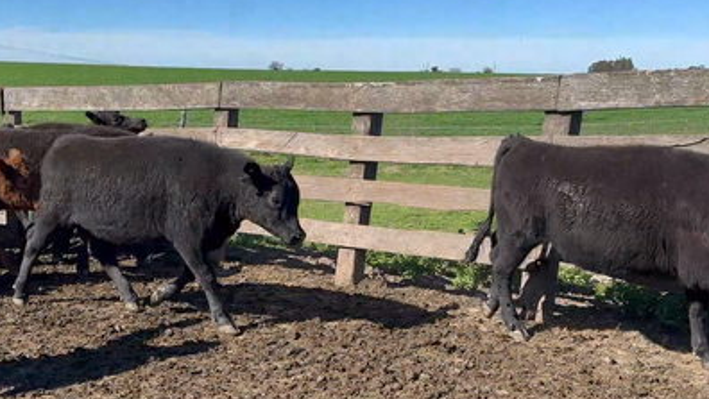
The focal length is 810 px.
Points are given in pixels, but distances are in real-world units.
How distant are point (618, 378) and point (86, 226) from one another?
4.89 metres

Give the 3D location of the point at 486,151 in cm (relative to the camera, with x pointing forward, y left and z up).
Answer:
(786, -127, 47)

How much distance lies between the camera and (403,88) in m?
8.44

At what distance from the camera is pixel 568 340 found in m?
7.17

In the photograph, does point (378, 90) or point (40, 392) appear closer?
point (40, 392)

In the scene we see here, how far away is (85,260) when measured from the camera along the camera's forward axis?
9.09 m

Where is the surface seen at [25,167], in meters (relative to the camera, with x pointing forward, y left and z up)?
(9.15, 3.75, 0.37)

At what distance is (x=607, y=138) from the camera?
7.51 m

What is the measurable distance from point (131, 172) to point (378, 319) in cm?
268

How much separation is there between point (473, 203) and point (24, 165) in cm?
509

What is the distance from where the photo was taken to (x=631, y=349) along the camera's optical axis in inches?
273

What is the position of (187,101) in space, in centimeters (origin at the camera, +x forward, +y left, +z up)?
(1017, 212, 124)

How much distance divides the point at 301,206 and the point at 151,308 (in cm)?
1002

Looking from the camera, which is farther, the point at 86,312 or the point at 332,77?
the point at 332,77

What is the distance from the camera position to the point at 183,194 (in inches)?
290

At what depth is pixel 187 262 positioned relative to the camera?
290 inches

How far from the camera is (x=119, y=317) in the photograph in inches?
292

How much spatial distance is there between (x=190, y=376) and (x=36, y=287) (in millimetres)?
3546

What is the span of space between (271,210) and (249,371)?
6.24ft

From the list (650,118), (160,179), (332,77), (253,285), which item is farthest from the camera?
(332,77)

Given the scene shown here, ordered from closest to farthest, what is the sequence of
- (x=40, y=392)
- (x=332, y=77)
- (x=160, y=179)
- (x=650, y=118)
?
(x=40, y=392), (x=160, y=179), (x=650, y=118), (x=332, y=77)

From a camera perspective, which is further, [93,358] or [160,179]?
[160,179]

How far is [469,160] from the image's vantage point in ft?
26.2
